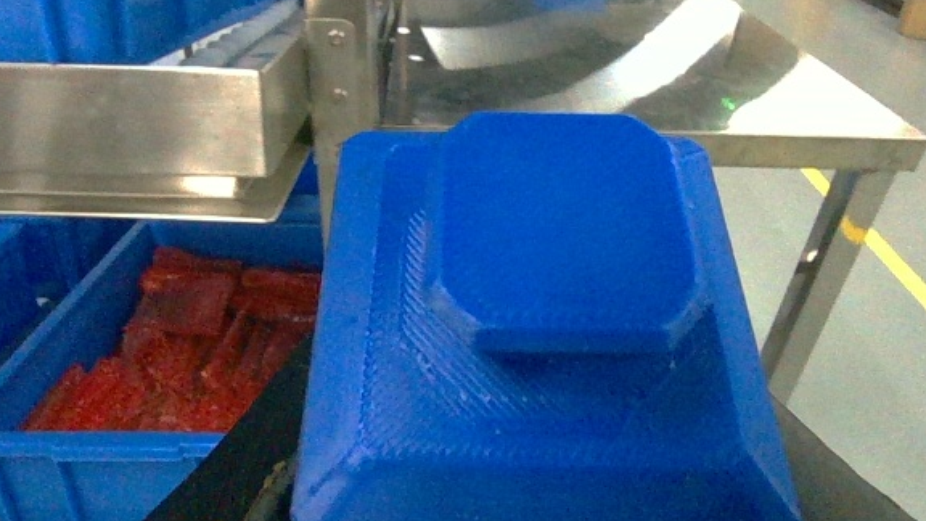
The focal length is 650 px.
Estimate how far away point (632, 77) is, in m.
0.77
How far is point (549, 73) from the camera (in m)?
0.77
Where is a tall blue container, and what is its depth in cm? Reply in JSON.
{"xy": [536, 378], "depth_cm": 6.1}
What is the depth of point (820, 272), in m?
0.75
